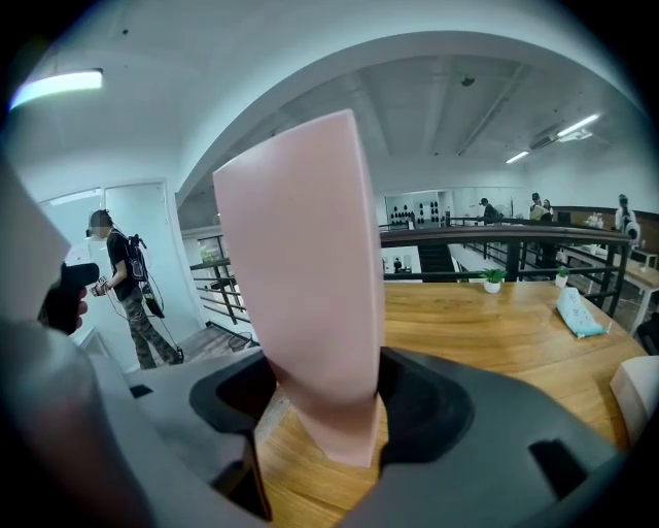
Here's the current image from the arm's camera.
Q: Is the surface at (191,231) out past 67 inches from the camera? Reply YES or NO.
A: YES
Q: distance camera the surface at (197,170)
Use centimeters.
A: 134.9 centimeters
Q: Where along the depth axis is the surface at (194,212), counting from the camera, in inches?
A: 149.9 inches
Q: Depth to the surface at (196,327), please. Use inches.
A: 75.9 inches
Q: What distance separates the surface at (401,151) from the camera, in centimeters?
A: 435.3 centimeters
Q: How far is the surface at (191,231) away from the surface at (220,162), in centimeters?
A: 232.0 centimeters
